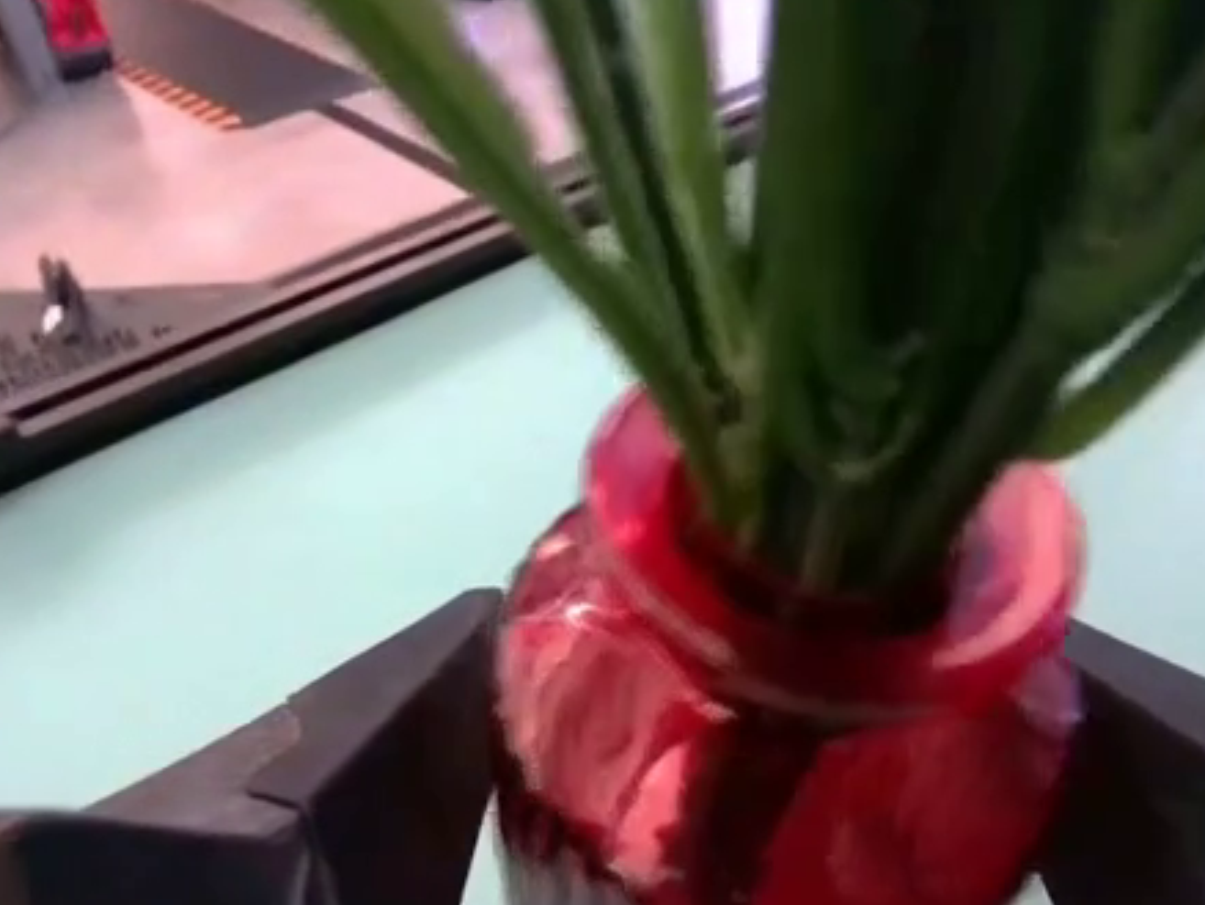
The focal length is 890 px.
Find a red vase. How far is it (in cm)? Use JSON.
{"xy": [785, 755], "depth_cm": 7.1}
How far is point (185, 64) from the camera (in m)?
2.523
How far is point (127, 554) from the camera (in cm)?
22.3
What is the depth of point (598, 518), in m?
0.075
